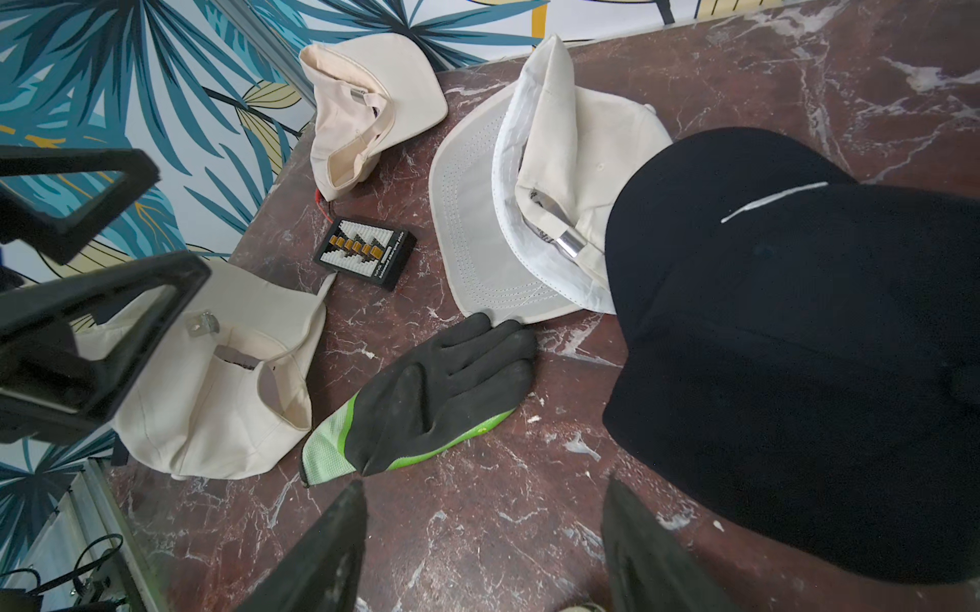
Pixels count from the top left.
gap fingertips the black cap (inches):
4.6
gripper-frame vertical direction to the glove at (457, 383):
down
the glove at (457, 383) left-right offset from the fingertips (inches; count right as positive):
-0.9
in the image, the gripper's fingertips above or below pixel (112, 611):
above
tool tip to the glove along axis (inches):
6.6
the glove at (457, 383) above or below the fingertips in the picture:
above
